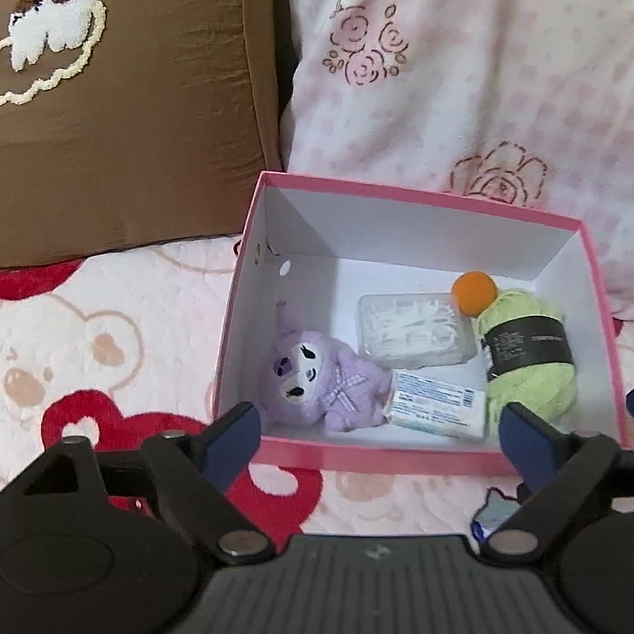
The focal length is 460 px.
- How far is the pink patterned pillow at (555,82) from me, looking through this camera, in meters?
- 0.324 meters.
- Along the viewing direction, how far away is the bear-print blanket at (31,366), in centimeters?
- 32.8 centimeters.
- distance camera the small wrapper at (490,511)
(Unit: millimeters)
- 344 millimeters.
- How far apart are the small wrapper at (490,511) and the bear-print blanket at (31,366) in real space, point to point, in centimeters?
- 42.2 centimeters.
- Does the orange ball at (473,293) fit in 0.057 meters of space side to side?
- Yes.
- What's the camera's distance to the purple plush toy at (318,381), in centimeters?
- 33.9 centimeters.
